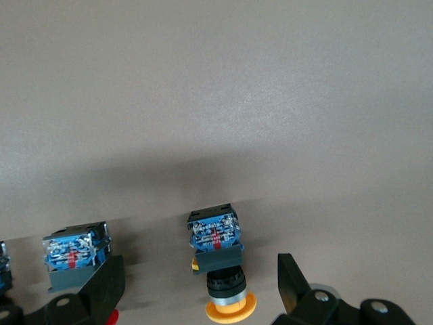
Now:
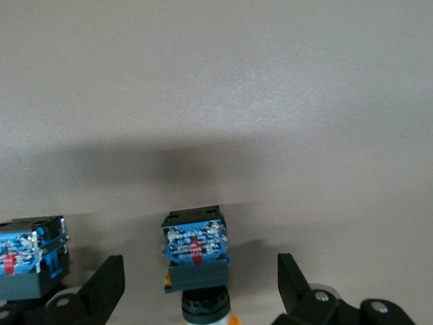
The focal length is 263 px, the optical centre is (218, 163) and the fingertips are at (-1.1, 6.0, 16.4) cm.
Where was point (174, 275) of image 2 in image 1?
[200, 260]
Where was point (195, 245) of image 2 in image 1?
[214, 234]
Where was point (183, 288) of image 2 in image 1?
[208, 270]
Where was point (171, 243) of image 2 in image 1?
[196, 234]
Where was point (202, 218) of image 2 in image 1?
[218, 213]
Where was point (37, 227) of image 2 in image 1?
[90, 230]
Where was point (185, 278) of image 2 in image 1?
[208, 262]
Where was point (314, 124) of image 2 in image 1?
[301, 132]
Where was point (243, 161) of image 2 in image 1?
[247, 166]
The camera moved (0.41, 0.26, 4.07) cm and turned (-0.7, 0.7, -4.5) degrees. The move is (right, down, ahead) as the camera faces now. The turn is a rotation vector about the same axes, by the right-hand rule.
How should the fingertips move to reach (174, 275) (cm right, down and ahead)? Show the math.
Same point in image 1: (200, 260)
Lens distortion: small
With the camera's turn undone = (200, 260) rotated by (0.7, -0.7, 4.5) degrees = (189, 255)
Shift in y = 255 - 275 = -20 px
Pixels from centre = 255 - 163 = 92 px
Depth = (focal length * move down - pixels from centre * move ahead) / shift = (263 * 0.26 - 92 * 4.07) / (-20) = (68.38 - 374.44) / (-20) = -306.06 / (-20) = 15.3 cm
Right of the camera = (x - centre x) * depth / focal length = (174 - 218) * 15.3 / 263 = -2.6 cm
Down from the camera = (y - centre y) * depth / focal length = (275 - 163) * 15.3 / 263 = 6.5 cm
Offset = (right, down, depth) - fingertips = (-2.6, 6.5, 15.3) - (-1.1, 6.0, 16.4) = (-1.5, 0.5, -1.1) cm
Between the fingers? yes
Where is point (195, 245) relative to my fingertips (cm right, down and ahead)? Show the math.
Same point in image 1: (214, 234)
Lens distortion: small
With the camera's turn undone = (214, 234) rotated by (0.7, -0.7, 4.5) degrees = (205, 230)
Shift in y = 230 - 245 = -15 px
Pixels from centre = 230 - 163 = 67 px
Depth = (focal length * move down - pixels from centre * move ahead) / shift = (263 * 0.26 - 67 * 4.07) / (-15) = (68.38 - 272.69) / (-15) = -204.31 / (-15) = 13.6 cm
Right of the camera = (x - centre x) * depth / focal length = (195 - 218) * 13.6 / 263 = -1.2 cm
Down from the camera = (y - centre y) * depth / focal length = (245 - 163) * 13.6 / 263 = 4.2 cm
Offset = (right, down, depth) - fingertips = (-1.2, 4.2, 13.6) - (-1.1, 6.0, 16.4) = (-0.1, -1.8, -2.8) cm
Between the fingers? no
